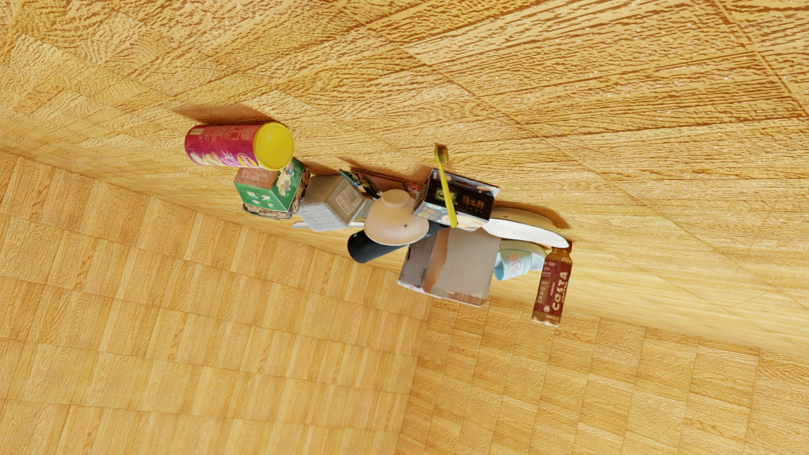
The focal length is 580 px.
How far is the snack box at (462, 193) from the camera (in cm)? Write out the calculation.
Edges: (418, 192), (490, 214)
Physical size across the view: about 12.3 cm
Size in pixels = sqrt((490 - 418)^2 + (214 - 192)^2) = 75 px
Depth = focal length * physical size / size in pixels = 580 * 12.3 / 75 = 95.1 cm
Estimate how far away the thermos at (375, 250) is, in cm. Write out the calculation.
Edges: (351, 258), (441, 223)
Physical size across the view: about 19.5 cm
Size in pixels = sqrt((441 - 351)^2 + (258 - 223)^2) = 97 px
Depth = focal length * physical size / size in pixels = 580 * 19.5 / 97 = 116.6 cm
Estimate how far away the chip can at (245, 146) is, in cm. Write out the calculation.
Edges: (184, 146), (293, 146)
Physical size across the view: about 17.4 cm
Size in pixels = 293 - 184 = 109 px
Depth = focal length * physical size / size in pixels = 580 * 17.4 / 109 = 92.6 cm
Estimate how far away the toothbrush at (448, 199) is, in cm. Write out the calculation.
Edges: (439, 145), (452, 227)
Physical size across the view: about 12.0 cm
Size in pixels = sqrt((452 - 439)^2 + (227 - 145)^2) = 83 px
Depth = focal length * physical size / size in pixels = 580 * 12.0 / 83 = 83.9 cm
